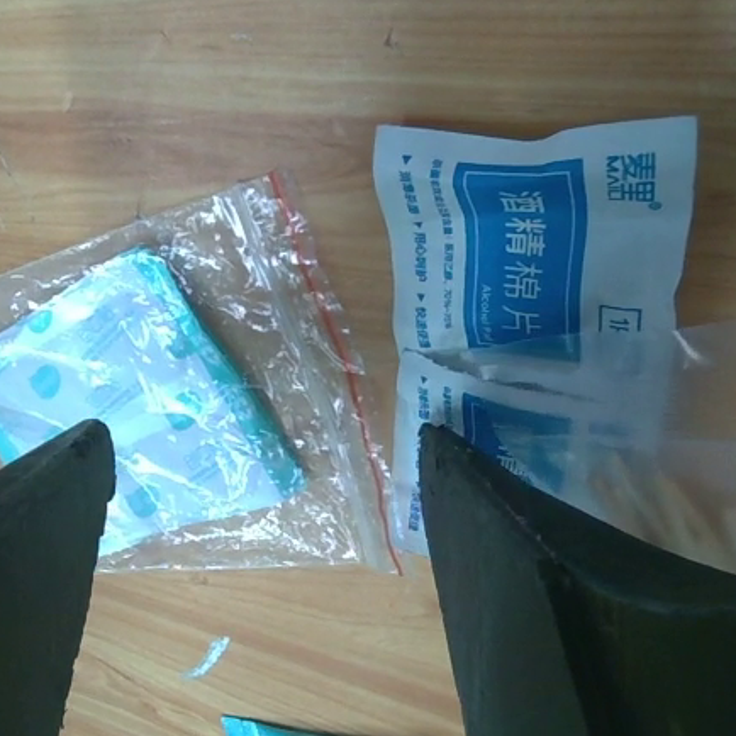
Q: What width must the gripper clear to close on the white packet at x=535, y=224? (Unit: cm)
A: 3 cm or so.
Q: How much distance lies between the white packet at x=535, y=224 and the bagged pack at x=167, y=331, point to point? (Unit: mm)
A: I'd say 81 mm.
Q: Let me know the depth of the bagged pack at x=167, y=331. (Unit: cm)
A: Roughly 16 cm.
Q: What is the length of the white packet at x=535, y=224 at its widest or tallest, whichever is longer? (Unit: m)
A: Maybe 0.05 m.
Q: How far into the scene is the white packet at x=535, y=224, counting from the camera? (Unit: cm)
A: Looks like 12 cm.
